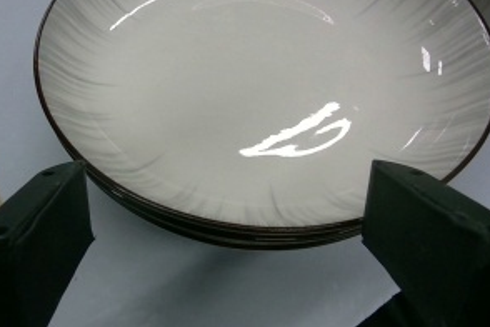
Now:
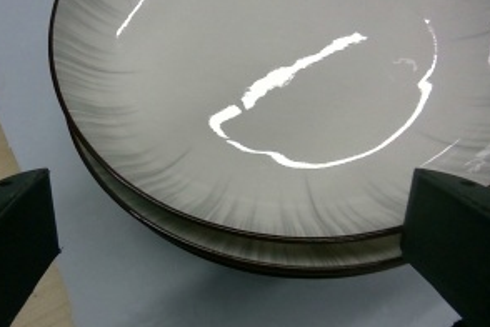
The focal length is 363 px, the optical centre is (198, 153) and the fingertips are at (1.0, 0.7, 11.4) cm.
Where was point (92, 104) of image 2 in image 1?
[73, 107]
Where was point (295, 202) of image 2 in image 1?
[259, 202]
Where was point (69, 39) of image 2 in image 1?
[54, 47]
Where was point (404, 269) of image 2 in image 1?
[352, 242]
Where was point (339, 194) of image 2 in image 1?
[298, 196]
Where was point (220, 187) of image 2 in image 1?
[191, 187]
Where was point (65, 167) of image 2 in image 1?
[35, 161]
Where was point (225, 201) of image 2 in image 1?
[195, 198]
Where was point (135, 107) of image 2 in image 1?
[113, 115]
